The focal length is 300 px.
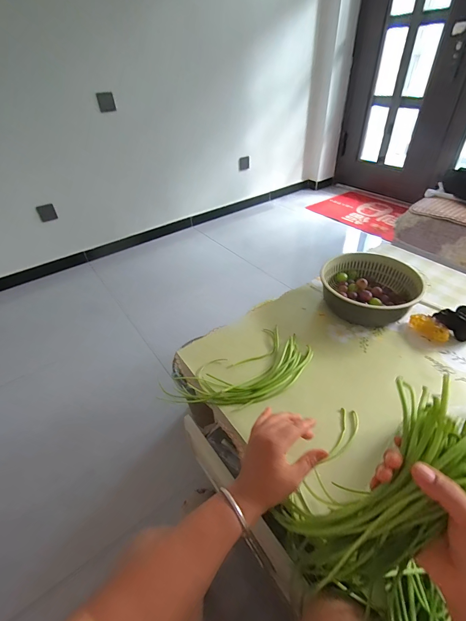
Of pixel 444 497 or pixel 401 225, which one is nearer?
pixel 444 497

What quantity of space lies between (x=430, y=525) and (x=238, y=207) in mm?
2395

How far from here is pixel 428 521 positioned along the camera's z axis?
27.4cm

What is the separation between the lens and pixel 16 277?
1490 millimetres

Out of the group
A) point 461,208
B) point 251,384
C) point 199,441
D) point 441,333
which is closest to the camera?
point 251,384

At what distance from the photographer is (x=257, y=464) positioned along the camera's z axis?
38.7 centimetres

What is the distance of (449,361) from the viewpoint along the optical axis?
598 millimetres

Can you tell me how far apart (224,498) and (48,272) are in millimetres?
1635

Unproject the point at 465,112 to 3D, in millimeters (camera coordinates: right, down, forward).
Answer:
(1609, -1372, 2083)

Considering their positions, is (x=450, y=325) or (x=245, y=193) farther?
(x=245, y=193)

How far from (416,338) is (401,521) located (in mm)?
451

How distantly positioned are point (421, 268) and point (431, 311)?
20.6 cm

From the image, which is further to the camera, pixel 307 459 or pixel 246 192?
pixel 246 192

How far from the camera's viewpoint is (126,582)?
0.323 m

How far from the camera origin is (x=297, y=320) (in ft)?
2.316

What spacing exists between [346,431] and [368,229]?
201.2cm

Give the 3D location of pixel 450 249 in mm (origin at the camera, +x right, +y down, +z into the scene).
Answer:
(849, -239, 1173)

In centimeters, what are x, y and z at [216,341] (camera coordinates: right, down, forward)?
(-3.7, 6.8, 66.7)

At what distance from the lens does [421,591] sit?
317mm

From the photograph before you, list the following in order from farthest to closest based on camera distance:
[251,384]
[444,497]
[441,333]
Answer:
[441,333]
[251,384]
[444,497]

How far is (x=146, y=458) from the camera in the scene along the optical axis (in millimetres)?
1105

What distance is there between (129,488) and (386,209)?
248.7 cm

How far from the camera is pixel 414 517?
27.6 centimetres
